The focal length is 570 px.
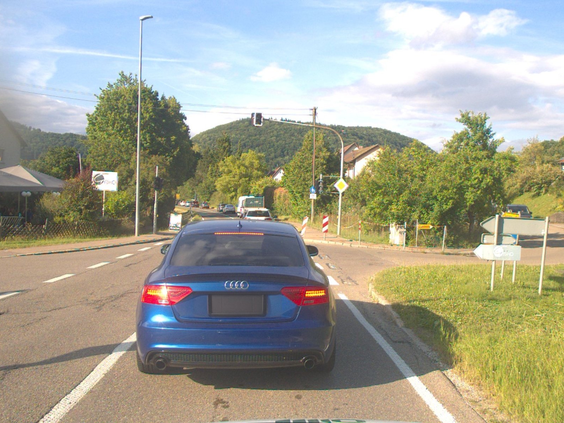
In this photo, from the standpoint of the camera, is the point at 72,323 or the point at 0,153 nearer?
the point at 72,323

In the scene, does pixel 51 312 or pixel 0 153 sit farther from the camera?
pixel 0 153

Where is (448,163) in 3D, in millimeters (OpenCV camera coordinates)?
(8105, -2206, 27504)

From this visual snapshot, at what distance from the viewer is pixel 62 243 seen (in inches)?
892

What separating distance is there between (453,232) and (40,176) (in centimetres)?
2654

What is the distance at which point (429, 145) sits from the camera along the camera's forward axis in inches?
1144

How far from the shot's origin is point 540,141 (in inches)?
3070

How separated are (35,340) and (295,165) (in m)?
48.0

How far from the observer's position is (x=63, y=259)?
59.5 feet

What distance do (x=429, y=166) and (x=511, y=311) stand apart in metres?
20.6

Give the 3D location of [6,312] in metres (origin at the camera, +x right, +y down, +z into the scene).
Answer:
(-4.19, 1.47, 8.74)

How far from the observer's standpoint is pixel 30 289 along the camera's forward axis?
1143cm

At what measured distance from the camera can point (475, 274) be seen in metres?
13.9

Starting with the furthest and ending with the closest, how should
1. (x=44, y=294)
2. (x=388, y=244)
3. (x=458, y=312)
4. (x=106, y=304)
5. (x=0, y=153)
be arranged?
(x=0, y=153) > (x=388, y=244) > (x=44, y=294) > (x=106, y=304) > (x=458, y=312)

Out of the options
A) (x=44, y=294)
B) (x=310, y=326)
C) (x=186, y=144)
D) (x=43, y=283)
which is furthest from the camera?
(x=186, y=144)

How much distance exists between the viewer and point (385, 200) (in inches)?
1102

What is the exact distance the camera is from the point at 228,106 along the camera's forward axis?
1893 inches

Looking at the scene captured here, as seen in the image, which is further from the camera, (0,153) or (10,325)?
(0,153)

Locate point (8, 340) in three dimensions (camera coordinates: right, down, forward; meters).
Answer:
(-3.21, 1.44, 6.74)

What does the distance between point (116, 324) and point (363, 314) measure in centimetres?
351

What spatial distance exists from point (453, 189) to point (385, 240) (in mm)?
4013

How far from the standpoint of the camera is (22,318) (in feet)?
27.1

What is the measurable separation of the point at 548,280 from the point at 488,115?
49.1ft
